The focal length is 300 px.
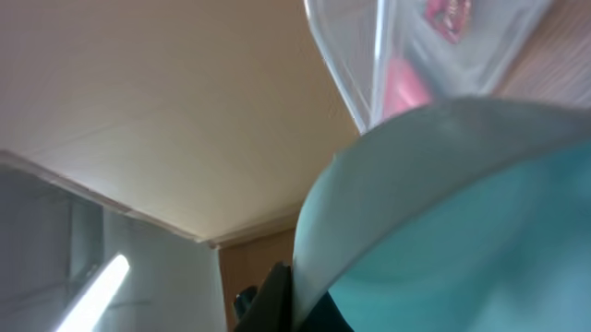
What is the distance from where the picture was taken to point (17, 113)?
54.6cm

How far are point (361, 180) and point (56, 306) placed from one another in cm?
324.7

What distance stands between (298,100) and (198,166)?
1.099ft

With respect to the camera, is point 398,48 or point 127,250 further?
point 127,250

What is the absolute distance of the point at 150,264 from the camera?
2528mm

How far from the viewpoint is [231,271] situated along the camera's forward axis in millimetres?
1332

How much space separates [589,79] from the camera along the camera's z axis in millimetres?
166

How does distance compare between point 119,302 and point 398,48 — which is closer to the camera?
point 398,48

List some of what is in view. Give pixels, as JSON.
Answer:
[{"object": "bowl", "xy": [443, 212]}]

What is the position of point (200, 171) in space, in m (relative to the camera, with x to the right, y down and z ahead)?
(-0.261, 0.019, 0.854)

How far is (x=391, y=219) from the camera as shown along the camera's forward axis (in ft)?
0.20

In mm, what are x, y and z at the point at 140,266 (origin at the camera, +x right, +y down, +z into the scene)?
(-1293, 861, 2534)

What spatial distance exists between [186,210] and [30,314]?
7.873 ft

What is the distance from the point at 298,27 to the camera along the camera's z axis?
1.852 ft

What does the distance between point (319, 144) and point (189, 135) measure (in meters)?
0.37

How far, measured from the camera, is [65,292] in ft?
8.06

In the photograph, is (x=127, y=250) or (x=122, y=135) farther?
(x=127, y=250)

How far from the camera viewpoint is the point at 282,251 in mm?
1324
